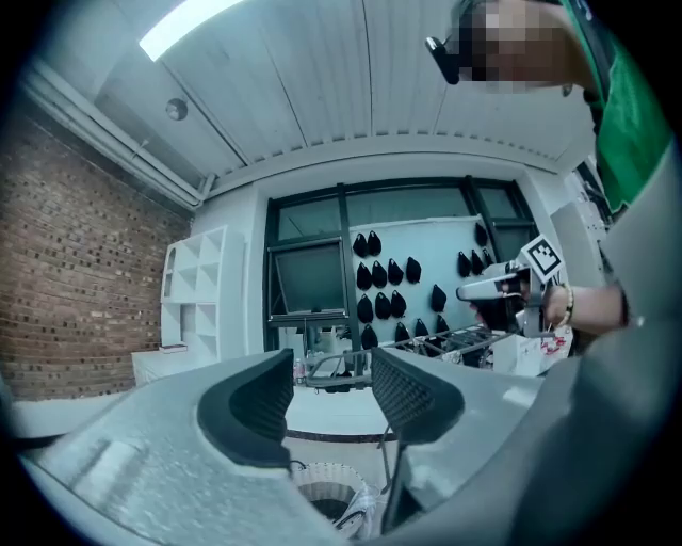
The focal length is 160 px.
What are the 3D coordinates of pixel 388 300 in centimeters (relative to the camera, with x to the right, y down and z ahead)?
(49.4, 31.2, 150.1)

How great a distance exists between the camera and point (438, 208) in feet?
5.709

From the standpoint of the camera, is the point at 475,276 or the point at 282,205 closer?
the point at 475,276

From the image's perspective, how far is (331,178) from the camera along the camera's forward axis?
1.743 meters

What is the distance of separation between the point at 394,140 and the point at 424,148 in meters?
0.350

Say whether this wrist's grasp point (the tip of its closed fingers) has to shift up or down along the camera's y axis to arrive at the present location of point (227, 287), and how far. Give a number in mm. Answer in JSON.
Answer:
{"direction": "down", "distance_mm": 105}

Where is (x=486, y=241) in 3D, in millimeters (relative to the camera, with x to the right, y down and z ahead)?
(1699, -303, 1433)

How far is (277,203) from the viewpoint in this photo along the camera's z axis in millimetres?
2004

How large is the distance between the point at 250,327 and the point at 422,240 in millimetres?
1948

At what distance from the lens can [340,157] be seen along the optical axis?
1545 mm

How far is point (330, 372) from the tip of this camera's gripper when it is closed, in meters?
1.787

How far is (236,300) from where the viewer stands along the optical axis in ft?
4.066

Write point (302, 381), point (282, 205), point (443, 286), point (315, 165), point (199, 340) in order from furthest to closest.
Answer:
point (282, 205) → point (315, 165) → point (443, 286) → point (302, 381) → point (199, 340)

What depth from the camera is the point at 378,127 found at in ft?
4.483

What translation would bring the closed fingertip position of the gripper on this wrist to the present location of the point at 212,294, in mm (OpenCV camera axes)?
(-1012, 163, 985)

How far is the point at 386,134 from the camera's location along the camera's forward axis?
1456 millimetres

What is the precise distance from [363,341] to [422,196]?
1.847 metres

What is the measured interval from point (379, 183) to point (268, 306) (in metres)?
1.931

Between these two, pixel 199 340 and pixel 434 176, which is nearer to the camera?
pixel 199 340

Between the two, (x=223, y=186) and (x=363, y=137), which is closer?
(x=363, y=137)

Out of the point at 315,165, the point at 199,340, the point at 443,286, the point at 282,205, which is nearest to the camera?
the point at 199,340

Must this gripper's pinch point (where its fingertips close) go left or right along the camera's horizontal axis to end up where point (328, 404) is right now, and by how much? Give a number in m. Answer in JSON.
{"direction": "left", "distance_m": 0.082}

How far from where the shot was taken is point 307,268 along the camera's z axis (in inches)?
71.74

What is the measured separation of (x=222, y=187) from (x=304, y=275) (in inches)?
63.20

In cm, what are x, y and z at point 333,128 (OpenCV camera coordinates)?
(-4.6, -146.4, 137.0)

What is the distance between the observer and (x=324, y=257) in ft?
5.898

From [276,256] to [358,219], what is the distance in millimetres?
1077
